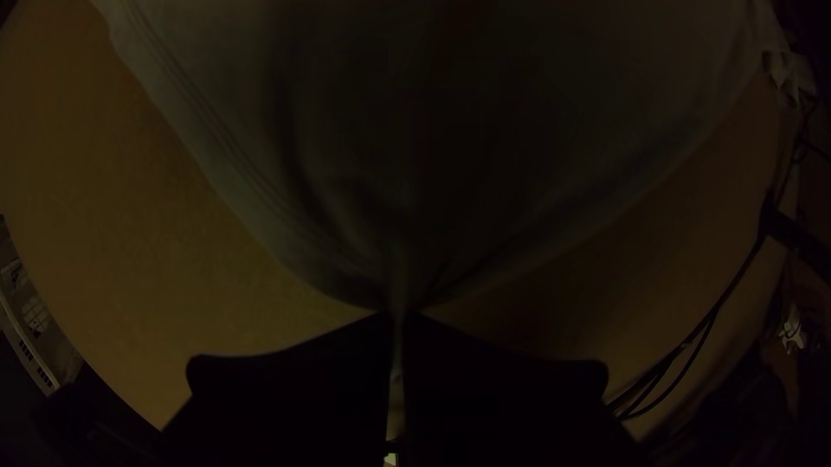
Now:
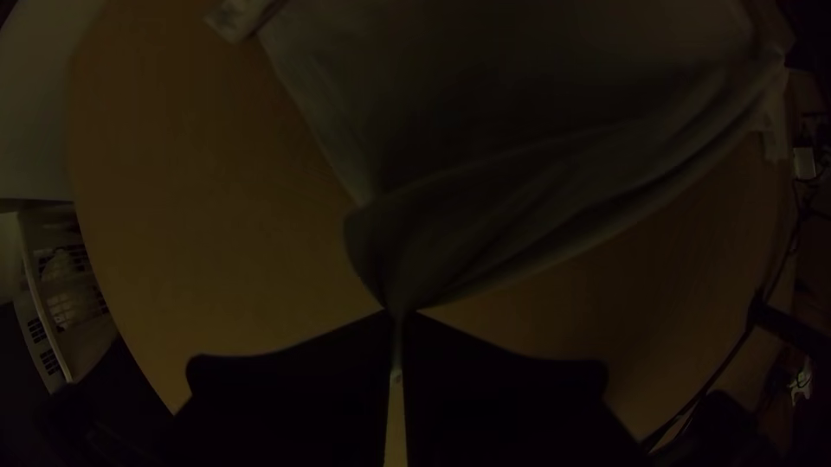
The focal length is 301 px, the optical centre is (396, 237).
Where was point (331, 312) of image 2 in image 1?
[146, 227]
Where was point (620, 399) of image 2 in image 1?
[605, 326]
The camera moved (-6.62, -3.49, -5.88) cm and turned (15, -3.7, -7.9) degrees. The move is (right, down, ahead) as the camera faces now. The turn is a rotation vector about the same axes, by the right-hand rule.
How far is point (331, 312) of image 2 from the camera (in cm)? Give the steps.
Same point in image 1: (146, 227)
Lens distortion: too large to triangulate
Depth ~ 16.2 cm
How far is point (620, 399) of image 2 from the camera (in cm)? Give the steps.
Same point in image 1: (605, 326)
Lens distortion: too large to triangulate
Depth ~ 15.7 cm
